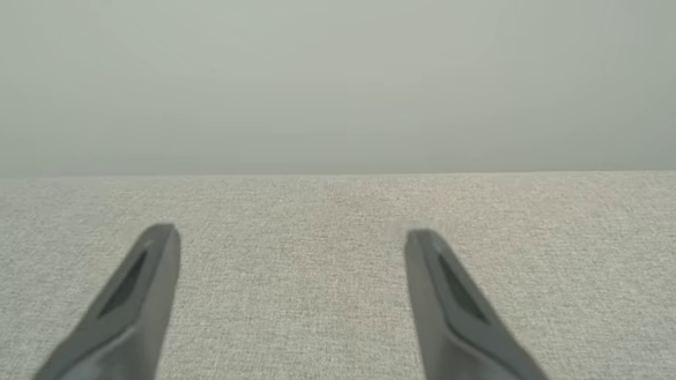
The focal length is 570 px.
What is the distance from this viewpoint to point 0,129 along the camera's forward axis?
675 mm

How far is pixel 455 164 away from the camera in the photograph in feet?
2.062

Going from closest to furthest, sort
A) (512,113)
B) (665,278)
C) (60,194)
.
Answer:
(665,278) < (60,194) < (512,113)

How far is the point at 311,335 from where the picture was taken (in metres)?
0.282

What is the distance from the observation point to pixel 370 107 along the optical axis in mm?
604

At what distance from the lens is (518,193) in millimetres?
408

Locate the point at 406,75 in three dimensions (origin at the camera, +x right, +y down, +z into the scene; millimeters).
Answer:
(67, -115, 583)

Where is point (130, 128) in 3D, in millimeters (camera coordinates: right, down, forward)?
(-247, -73, 652)

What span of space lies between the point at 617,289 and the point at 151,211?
290mm

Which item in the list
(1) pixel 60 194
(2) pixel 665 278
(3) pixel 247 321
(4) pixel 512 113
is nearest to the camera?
(3) pixel 247 321

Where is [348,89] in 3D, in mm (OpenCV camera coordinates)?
(10, -104, 597)

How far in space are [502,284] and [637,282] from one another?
0.235 ft

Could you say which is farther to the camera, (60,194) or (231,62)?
(231,62)

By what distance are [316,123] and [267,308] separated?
0.351 m

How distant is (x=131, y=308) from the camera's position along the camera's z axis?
8.4 cm

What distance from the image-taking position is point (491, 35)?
55.4 centimetres

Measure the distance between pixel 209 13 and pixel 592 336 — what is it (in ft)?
1.488

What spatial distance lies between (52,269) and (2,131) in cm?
44.7

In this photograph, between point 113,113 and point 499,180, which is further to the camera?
point 113,113

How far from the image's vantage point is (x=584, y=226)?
368 millimetres

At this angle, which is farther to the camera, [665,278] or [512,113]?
[512,113]

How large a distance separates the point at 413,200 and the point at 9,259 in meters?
0.268

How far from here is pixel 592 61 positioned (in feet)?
1.837
